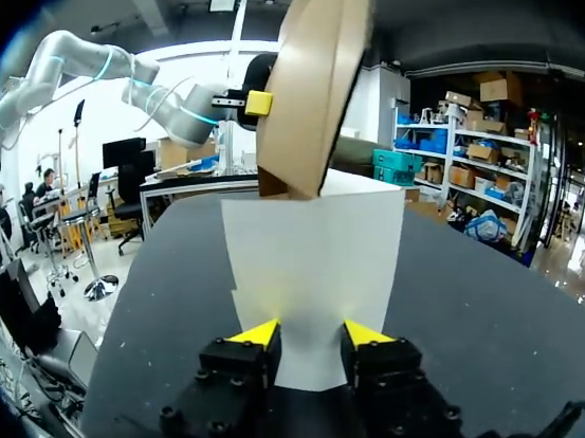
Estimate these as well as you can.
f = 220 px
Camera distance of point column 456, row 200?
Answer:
2.23 m
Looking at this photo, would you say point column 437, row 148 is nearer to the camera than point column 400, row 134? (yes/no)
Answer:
Yes
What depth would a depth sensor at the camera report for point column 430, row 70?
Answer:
2.50 m
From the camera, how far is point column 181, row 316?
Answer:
0.19 m
